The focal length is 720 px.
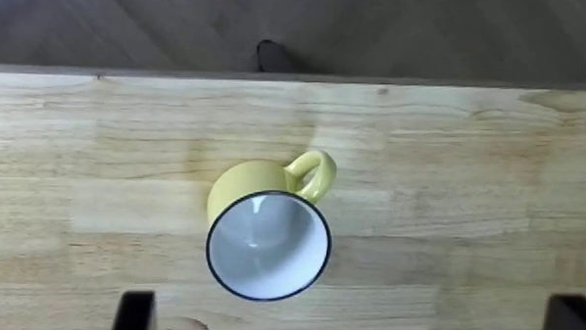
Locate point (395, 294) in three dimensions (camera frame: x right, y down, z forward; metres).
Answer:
(0.096, 0.123, 0.683)

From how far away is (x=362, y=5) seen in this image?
1.361 meters

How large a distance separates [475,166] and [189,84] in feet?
0.850

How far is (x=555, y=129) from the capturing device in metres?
0.648

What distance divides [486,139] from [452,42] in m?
0.810

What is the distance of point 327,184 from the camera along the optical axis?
551mm

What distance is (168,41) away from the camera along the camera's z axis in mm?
1314

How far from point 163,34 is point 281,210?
2.524 feet

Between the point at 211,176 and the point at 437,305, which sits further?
the point at 437,305

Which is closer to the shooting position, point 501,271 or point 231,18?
point 501,271

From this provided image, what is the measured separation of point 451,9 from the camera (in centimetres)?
139.4

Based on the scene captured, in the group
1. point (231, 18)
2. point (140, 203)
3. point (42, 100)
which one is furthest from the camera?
point (231, 18)

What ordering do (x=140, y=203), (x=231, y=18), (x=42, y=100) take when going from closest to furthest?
(x=42, y=100), (x=140, y=203), (x=231, y=18)

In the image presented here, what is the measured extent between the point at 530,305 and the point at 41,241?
0.465 meters

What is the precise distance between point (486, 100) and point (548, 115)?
0.057 m

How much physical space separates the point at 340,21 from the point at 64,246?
2.851 ft

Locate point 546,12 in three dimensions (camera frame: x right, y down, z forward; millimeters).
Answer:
(465, -280, 1428)

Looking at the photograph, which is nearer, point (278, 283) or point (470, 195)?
point (278, 283)

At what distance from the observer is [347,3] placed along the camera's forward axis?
1.355 meters

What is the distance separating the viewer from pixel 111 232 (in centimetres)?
61.3

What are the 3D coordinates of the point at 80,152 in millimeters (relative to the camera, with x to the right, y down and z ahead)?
(-176, -11, 584)

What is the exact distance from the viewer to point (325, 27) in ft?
4.463

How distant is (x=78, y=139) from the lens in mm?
580
